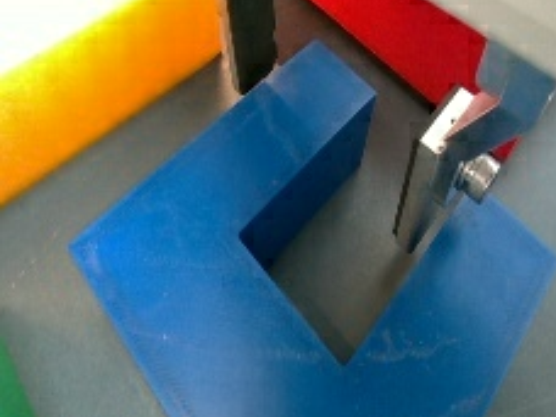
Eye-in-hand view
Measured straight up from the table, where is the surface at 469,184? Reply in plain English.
Its height is 3.3 cm.
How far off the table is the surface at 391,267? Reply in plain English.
It's 0.0 cm up.
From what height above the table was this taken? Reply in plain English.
The camera is at 12.2 cm.
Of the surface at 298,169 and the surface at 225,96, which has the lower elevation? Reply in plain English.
The surface at 225,96 is lower.
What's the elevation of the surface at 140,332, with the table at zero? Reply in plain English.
Its height is 3.0 cm.
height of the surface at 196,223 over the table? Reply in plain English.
It's 3.0 cm up.
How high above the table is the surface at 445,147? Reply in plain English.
Its height is 4.4 cm.
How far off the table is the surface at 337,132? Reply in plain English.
Its height is 2.9 cm.
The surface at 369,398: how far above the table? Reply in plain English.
It's 3.0 cm up.
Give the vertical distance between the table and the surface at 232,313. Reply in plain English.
Its height is 3.0 cm.
